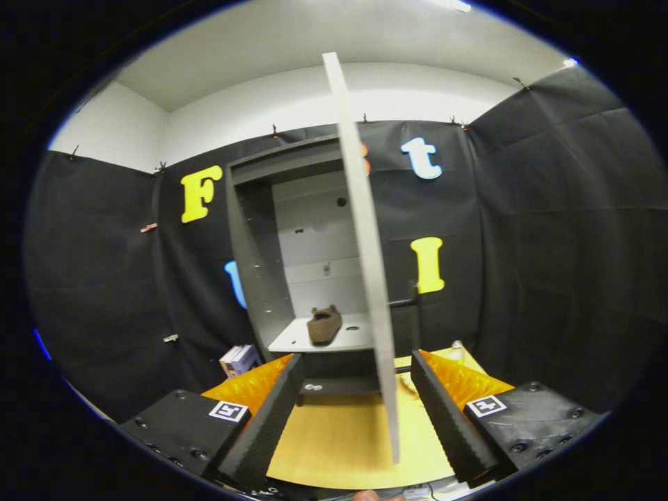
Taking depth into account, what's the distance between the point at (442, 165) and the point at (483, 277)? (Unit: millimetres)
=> 740 mm or so.
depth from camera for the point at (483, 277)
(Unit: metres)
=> Roughly 1.050 m from the viewpoint.
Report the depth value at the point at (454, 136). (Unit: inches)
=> Close to 40.6 in.
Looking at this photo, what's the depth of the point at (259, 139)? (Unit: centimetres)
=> About 103.1 cm.
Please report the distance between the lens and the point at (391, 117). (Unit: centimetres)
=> It's roughly 106.7 cm from the lens.
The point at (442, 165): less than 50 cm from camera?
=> No.
